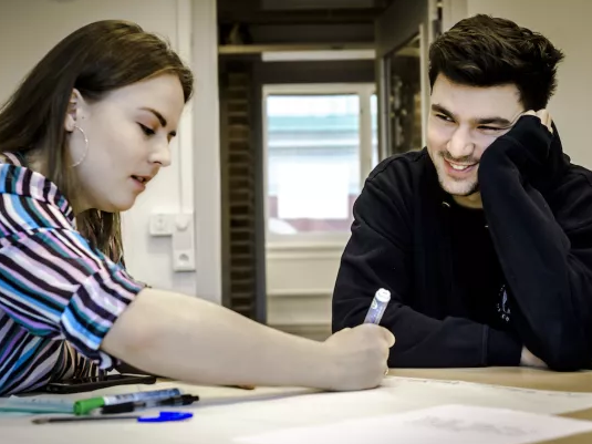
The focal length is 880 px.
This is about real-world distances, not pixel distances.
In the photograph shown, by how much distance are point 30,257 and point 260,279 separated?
6492 millimetres

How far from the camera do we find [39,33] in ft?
11.5

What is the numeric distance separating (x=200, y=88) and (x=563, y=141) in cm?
148

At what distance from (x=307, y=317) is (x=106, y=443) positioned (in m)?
7.07

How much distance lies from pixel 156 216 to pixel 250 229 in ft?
12.5

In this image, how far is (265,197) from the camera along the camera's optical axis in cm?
768

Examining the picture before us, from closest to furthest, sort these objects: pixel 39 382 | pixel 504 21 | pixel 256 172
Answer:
pixel 39 382
pixel 504 21
pixel 256 172

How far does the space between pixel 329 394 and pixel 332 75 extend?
6809 mm

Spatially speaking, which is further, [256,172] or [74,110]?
[256,172]

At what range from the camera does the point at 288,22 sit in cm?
624

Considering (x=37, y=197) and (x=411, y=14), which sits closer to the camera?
(x=37, y=197)

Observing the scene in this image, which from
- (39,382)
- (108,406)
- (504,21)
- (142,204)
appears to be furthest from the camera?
(142,204)

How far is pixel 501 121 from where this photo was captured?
1.71 metres

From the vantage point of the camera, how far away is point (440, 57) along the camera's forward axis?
1.75 meters

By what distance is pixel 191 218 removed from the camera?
343 centimetres

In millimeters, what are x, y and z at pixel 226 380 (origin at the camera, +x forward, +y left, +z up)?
(1023, 81, -185)

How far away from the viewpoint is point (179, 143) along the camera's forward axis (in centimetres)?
347

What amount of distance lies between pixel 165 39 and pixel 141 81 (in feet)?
0.70

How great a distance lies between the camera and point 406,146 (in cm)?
412

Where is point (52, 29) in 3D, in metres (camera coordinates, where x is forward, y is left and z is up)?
(3.50, 0.97, 0.77)

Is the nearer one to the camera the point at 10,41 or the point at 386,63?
the point at 10,41

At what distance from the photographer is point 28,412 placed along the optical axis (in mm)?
1004

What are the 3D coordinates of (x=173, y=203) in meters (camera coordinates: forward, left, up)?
(3.45, 0.48, 0.07)
